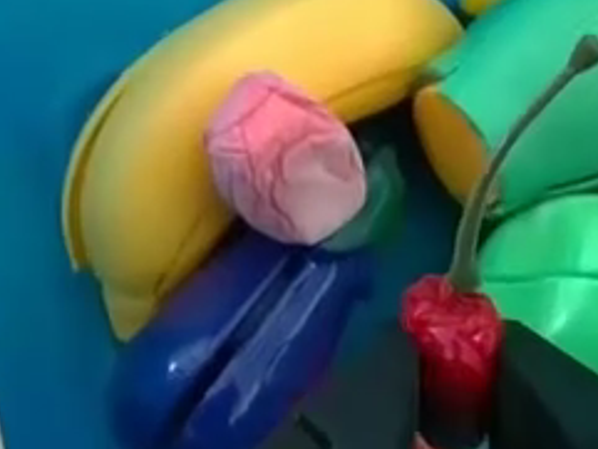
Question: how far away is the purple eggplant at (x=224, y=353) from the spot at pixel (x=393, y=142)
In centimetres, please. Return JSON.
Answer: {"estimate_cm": 6.6}

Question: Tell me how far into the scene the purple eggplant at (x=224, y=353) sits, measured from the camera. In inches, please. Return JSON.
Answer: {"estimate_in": 6.6}

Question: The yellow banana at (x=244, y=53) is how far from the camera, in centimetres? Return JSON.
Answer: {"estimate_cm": 17.1}

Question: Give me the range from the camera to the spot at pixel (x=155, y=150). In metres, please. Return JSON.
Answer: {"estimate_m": 0.170}

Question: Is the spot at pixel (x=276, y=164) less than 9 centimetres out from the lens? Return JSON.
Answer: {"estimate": false}

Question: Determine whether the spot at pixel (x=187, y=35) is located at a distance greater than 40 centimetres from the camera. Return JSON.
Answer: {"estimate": false}

